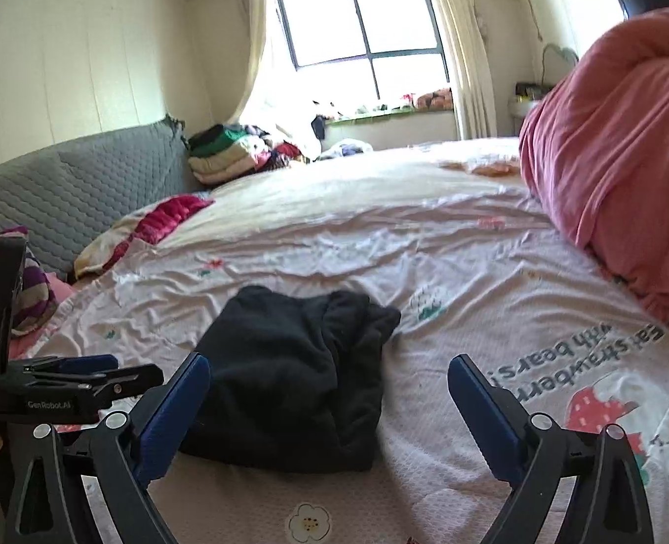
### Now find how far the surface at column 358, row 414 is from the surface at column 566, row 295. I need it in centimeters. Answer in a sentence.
In the real scene, the surface at column 566, row 295 and the surface at column 358, row 414 are separated by 29.8 centimeters, point to point.

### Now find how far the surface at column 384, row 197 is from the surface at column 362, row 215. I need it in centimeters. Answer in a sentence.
In the real scene, the surface at column 362, row 215 and the surface at column 384, row 197 are separated by 17.6 centimeters, point to point.

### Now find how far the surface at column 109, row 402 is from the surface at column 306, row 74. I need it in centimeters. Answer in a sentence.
In the real scene, the surface at column 306, row 74 and the surface at column 109, row 402 are separated by 362.6 centimeters, point to point.

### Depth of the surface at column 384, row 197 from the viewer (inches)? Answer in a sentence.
In this image, the depth of the surface at column 384, row 197 is roughly 32.3 inches.

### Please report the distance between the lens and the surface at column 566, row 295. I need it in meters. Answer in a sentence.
In camera coordinates, the surface at column 566, row 295 has a depth of 0.297 meters.

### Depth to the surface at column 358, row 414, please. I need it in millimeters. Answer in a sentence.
The camera is separated from the surface at column 358, row 414 by 201 millimeters.

